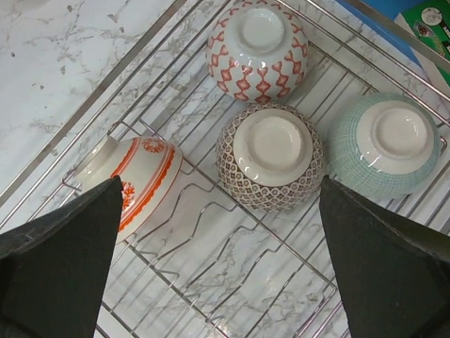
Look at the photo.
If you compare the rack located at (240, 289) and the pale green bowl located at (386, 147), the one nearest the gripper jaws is the pale green bowl.
